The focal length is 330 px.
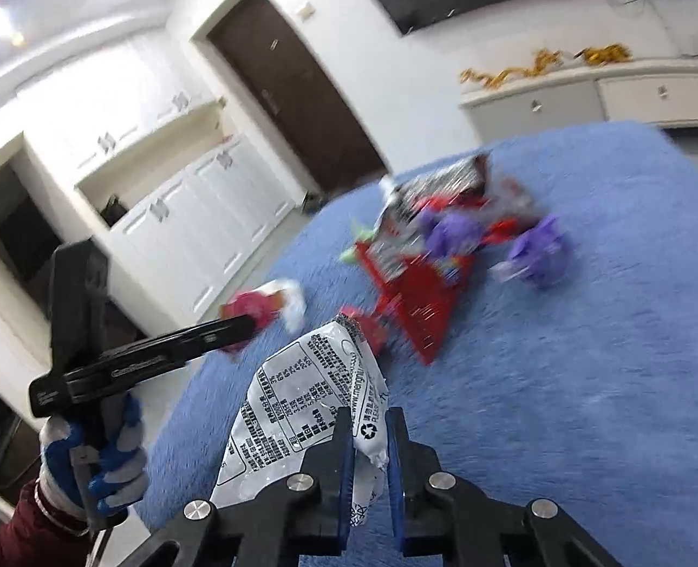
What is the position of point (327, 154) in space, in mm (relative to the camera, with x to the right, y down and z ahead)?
(-189, -1094, 2658)

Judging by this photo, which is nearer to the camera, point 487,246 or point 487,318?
point 487,318

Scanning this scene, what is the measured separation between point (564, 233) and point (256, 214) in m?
2.523

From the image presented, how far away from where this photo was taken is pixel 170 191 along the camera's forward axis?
1.964m

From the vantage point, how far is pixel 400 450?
0.086 m

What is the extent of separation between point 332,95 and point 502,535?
269.8 centimetres

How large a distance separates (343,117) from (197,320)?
1815 millimetres

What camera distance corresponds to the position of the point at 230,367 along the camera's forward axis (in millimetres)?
354

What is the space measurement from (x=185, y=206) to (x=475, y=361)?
228.0cm

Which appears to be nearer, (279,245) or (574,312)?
(574,312)

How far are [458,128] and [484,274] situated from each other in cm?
164.9

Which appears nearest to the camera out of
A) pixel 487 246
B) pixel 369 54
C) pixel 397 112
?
pixel 487 246

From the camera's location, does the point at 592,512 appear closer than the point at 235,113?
Yes

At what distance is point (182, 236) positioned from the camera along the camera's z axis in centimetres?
199.1

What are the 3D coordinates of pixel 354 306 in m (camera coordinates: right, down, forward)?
(0.005, 0.021, 0.303)

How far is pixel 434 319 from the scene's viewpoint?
0.201 metres

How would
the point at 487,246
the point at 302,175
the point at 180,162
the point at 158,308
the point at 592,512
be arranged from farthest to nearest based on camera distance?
the point at 302,175
the point at 180,162
the point at 158,308
the point at 487,246
the point at 592,512

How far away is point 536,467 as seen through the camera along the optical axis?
0.112m

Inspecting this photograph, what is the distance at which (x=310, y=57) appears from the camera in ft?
6.927

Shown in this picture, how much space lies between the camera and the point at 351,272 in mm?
359

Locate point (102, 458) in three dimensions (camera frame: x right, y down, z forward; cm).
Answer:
(-16.9, 10.7, 15.4)

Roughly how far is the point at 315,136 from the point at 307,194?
0.504 m

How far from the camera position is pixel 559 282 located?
184mm
